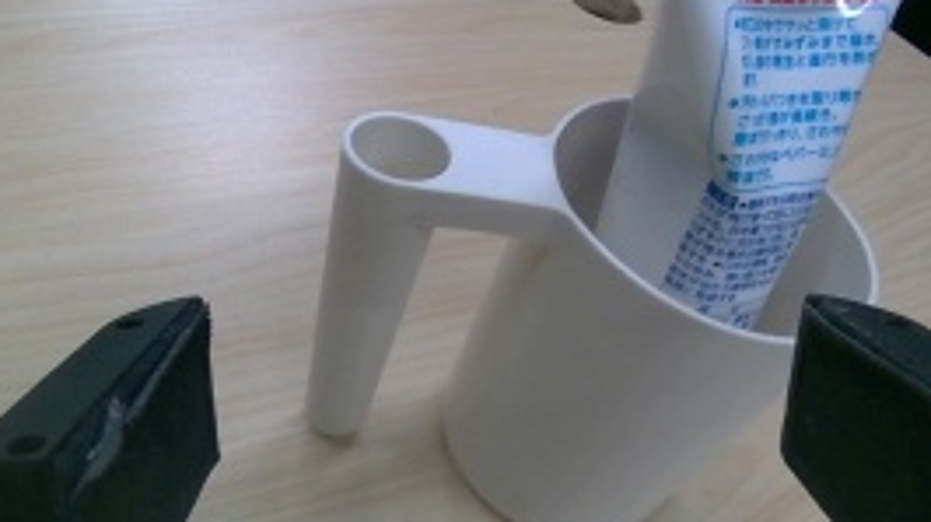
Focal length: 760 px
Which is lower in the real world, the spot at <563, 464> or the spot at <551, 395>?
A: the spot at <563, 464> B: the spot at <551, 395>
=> A
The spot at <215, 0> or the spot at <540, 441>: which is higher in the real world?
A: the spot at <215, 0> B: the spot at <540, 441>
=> B
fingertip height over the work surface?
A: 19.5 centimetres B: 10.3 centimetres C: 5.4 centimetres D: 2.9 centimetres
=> B
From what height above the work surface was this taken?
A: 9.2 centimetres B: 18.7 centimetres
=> B
